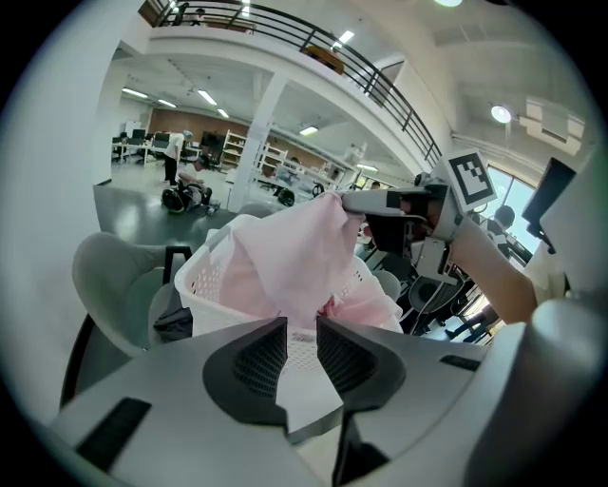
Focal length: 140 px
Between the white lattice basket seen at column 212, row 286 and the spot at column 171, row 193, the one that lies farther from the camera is the spot at column 171, row 193.
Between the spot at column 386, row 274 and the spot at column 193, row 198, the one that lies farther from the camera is the spot at column 193, row 198.
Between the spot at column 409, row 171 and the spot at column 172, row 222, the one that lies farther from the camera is the spot at column 409, row 171.
